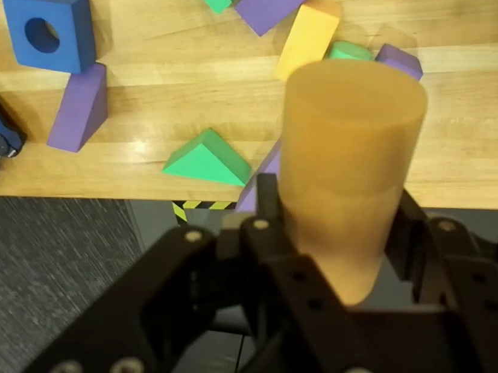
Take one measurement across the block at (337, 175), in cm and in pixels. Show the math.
Real span ≈ 3.7 cm
Opposite edges: (280, 158), (401, 194)
Span in the image = √((401 - 280)² + (194 - 158)²) = 126 px
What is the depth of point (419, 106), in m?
0.118
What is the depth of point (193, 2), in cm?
44.5
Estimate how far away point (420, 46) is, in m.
0.429
